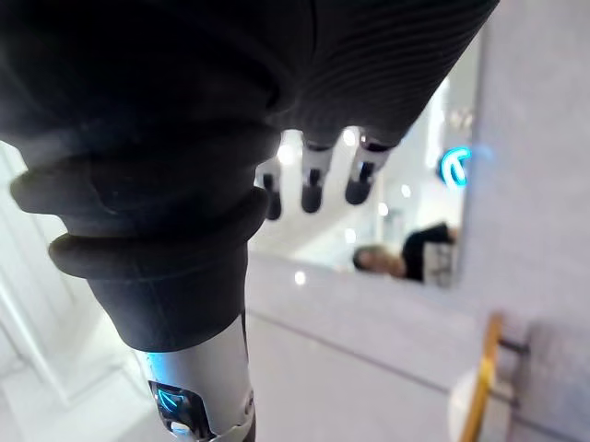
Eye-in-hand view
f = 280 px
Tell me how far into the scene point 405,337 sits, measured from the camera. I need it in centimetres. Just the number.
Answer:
54.7
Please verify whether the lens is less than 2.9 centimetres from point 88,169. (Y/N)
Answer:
N
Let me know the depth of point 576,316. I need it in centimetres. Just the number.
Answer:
36.9
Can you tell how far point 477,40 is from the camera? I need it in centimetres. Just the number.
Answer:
32.7
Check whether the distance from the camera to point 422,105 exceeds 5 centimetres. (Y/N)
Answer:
Y
